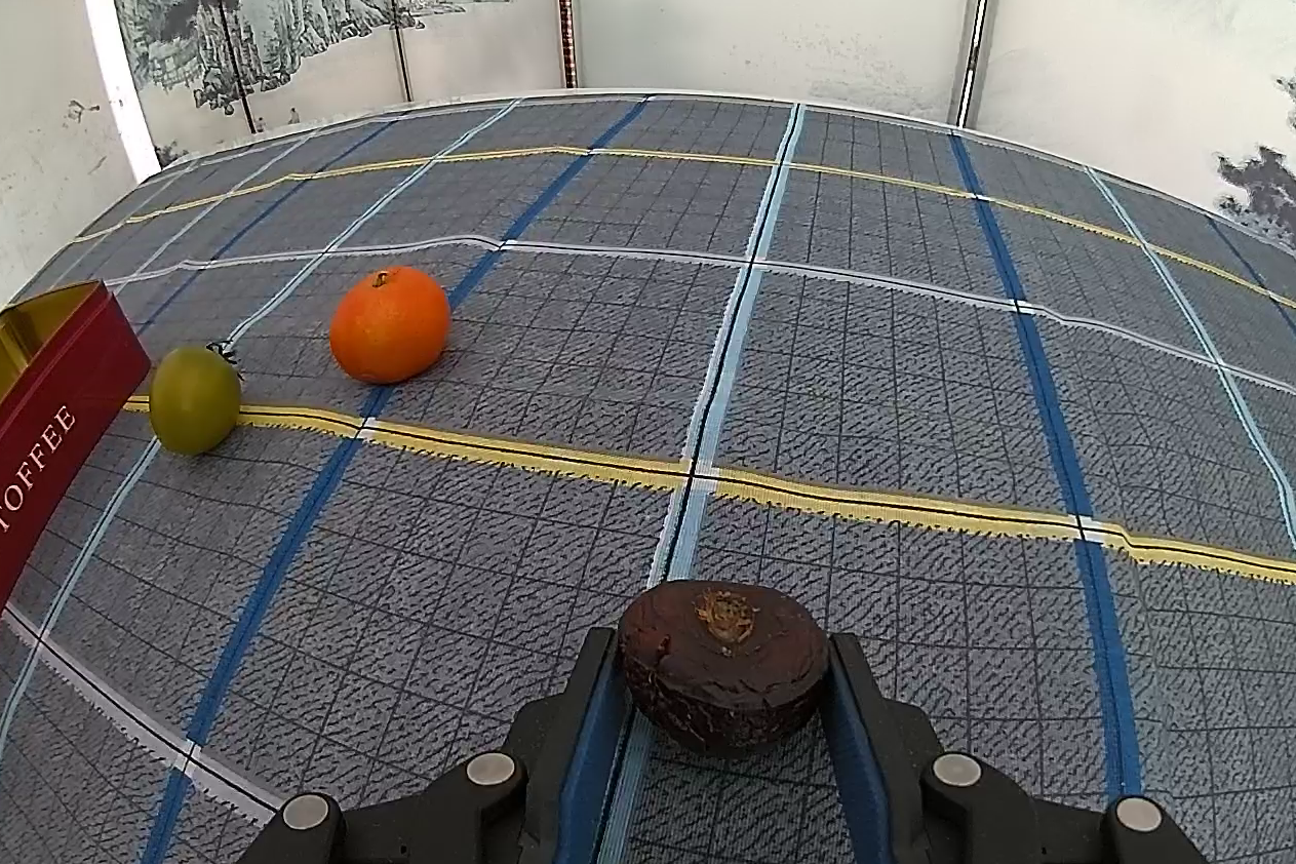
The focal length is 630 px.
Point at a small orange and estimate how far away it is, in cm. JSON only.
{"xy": [389, 325], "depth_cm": 16.6}
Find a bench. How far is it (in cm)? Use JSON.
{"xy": [929, 367], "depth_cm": 18.9}
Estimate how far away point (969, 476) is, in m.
0.161
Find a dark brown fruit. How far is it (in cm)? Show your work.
Location: (722, 674)
Edges: (620, 664), (826, 672)
Size in pixels = √((826 − 620)² + (672 − 664)²) = 206 px
Real size ≈ 3.5 cm
Depth = focal length × real size ÷ size in pixels = 630 × 3.5 ÷ 206 = 10.7 cm
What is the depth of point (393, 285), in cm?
16.8
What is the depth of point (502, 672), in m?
0.125
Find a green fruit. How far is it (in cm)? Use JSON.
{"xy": [195, 398], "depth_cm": 14.8}
